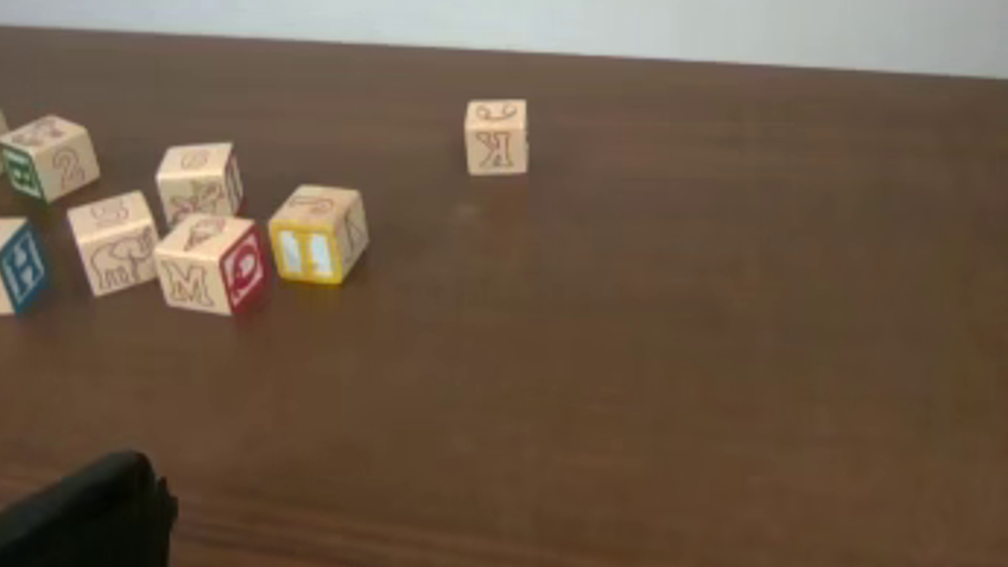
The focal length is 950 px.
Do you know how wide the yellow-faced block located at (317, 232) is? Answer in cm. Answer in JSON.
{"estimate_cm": 4.1}

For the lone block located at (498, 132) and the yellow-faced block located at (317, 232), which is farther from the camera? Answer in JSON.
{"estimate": "lone block"}

